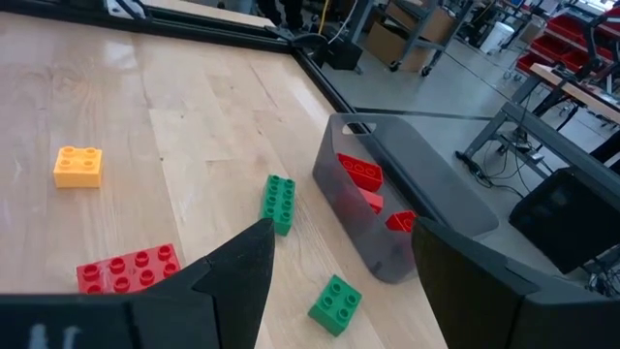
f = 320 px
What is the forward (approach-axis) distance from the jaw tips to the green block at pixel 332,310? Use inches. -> 4.3 inches
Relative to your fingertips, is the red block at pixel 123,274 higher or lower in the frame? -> lower
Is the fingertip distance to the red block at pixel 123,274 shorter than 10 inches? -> yes
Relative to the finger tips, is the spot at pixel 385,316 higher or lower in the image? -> lower
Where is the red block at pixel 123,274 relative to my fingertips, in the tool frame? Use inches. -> 5.7 inches to the left, then 3.5 inches down, then 3.5 inches forward
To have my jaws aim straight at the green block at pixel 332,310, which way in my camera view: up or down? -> down
